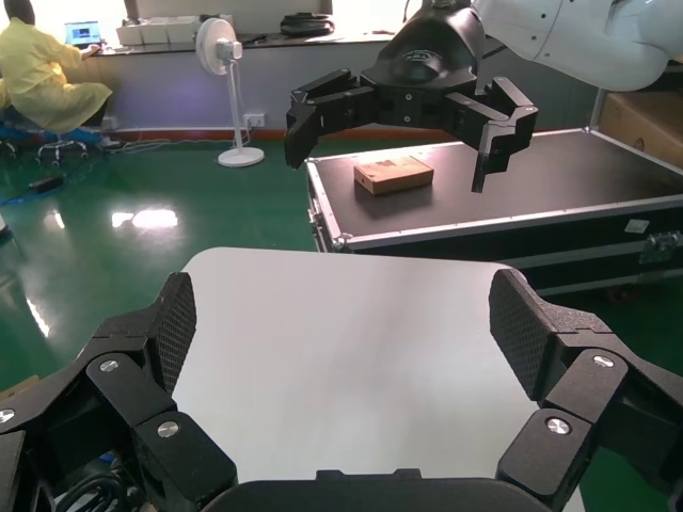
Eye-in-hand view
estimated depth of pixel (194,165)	332.5 cm
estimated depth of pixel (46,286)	204.7 cm
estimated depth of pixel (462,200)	158.4 cm
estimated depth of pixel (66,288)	204.8 cm
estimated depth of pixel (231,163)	330.3 cm
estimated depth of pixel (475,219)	147.9 cm
